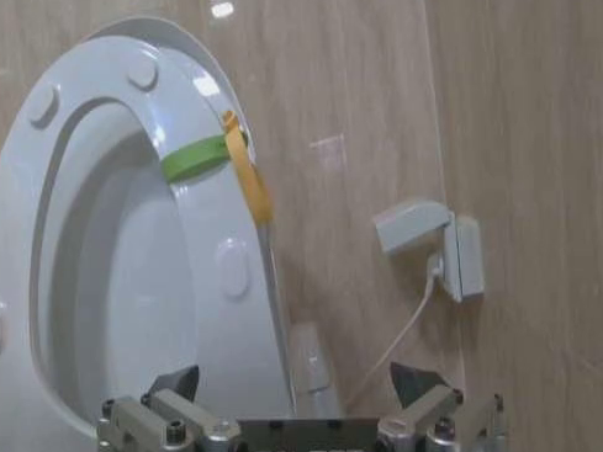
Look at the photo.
Between pixel <266, 205> and pixel <271, 27>, which is further from where the shot was taken? Tell me briefly.
=> That's pixel <271, 27>.
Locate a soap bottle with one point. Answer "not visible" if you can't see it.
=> not visible
Check which of the raised seat at <131, 260> and pixel <317, 158> is farther from the camera. Tell me briefly. Answer "not visible" if you can't see it.
=> Pixel <317, 158> is the farther one.
